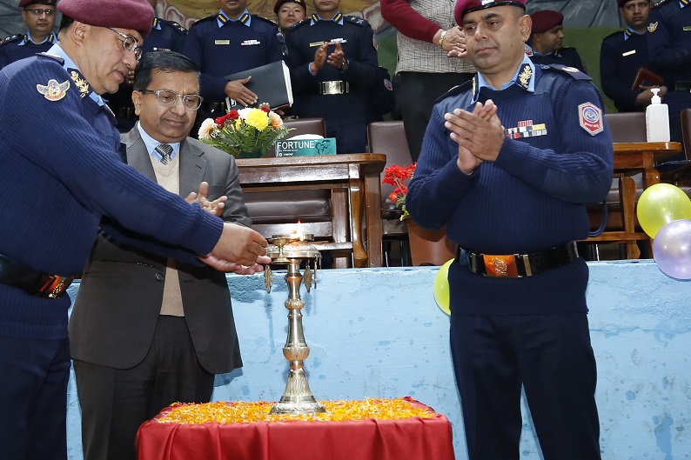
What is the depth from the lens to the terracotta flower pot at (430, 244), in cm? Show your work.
Edge pixels: (409, 244), (456, 244)
Real span across the view ≈ 18.6 cm
Span in the image = 456 − 409 = 47 px
Focal length ≈ 1120 px
Distance = focal length × real span ÷ span in the image = 1120 × 18.6 ÷ 47 = 443.2 cm
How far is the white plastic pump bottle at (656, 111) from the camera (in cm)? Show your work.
Edge pixels: (655, 87), (659, 142)
Real span across the view ≈ 24.2 cm
Span in the image = √((659 − 655)² + (142 − 87)²) = 55 px
Distance = focal length × real span ÷ span in the image = 1120 × 24.2 ÷ 55 = 492.8 cm
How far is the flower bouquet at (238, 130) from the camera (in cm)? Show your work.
Edge pixels: (200, 139), (281, 118)
Real span across the view ≈ 35.4 cm
Span in the image = √((281 − 200)² + (139 − 118)²) = 84 px
Distance = focal length × real span ÷ span in the image = 1120 × 35.4 ÷ 84 = 472.0 cm
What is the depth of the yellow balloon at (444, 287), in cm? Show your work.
Edge pixels: (450, 259), (447, 314)
Real span across the view ≈ 17.4 cm
Span in the image = √((450 − 447)² + (314 − 259)²) = 55 px
Distance = focal length × real span ÷ span in the image = 1120 × 17.4 ÷ 55 = 354.3 cm
